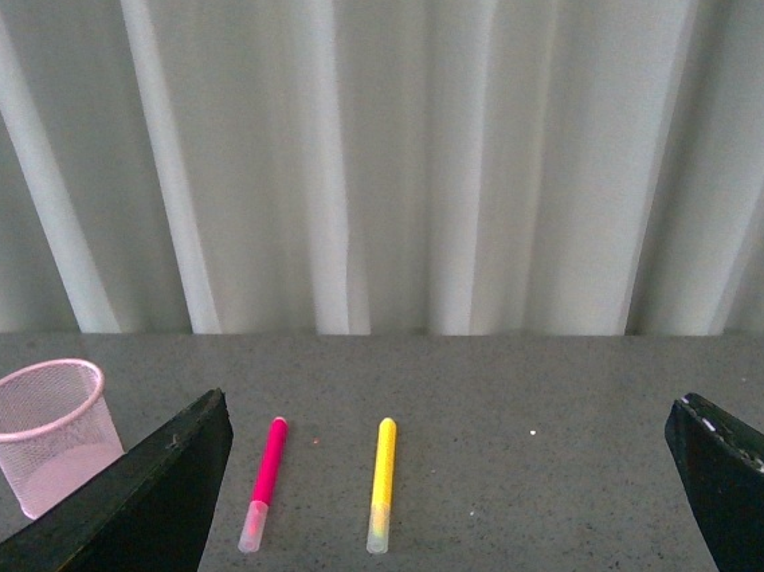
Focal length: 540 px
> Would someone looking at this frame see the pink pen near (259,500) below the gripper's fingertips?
Yes.
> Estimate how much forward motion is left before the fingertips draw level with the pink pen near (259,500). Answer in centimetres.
About 20.7cm.
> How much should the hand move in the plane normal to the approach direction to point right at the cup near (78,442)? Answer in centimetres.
Move 24.2cm left and 22.3cm down.
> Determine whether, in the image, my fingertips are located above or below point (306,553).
In the image, the fingertips are above point (306,553).
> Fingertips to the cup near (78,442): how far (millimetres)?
388mm.
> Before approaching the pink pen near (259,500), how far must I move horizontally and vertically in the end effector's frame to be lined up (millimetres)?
It's 118mm left and 289mm down.
